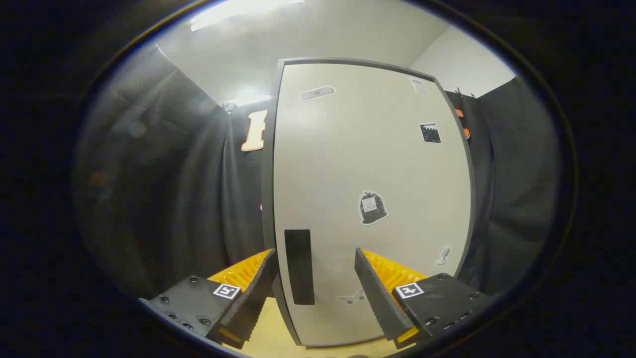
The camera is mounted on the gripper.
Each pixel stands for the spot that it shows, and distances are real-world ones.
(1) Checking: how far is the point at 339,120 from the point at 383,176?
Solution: 9 centimeters
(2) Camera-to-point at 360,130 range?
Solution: 18 centimeters
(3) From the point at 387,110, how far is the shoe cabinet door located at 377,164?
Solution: 9 centimeters
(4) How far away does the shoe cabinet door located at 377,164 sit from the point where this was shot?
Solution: 18 centimeters
